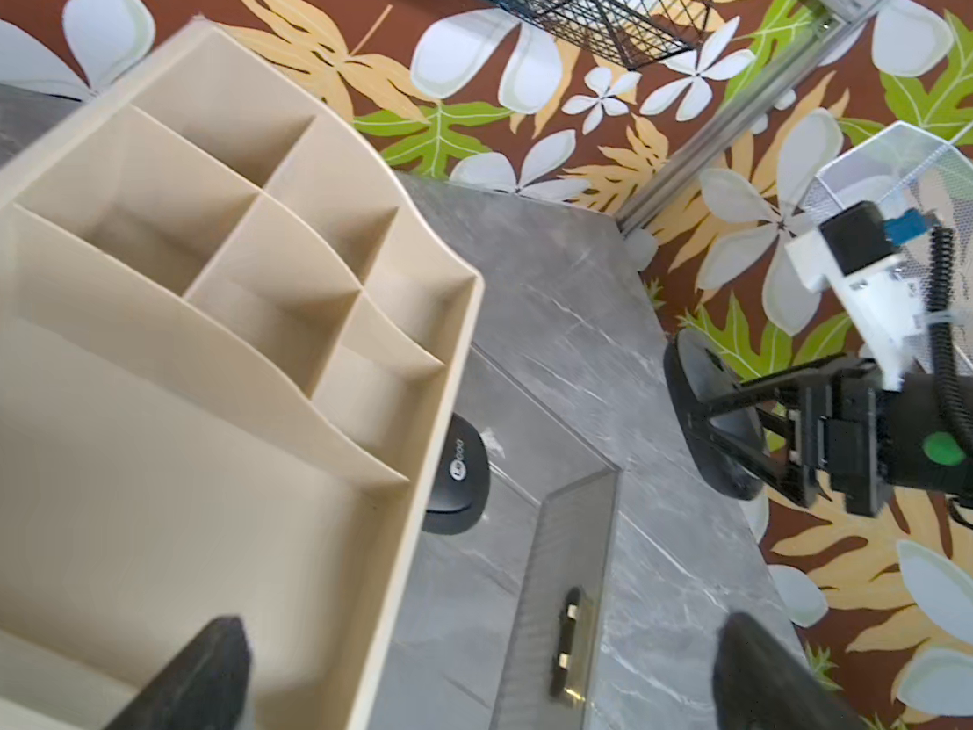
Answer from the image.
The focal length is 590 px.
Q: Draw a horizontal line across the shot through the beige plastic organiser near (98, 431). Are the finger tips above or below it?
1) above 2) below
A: 2
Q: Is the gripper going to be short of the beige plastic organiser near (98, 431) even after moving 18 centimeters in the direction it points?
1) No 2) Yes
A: 1
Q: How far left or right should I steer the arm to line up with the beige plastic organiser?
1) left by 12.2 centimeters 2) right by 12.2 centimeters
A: 1
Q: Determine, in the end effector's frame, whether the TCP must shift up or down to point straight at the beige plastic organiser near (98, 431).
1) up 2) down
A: 2
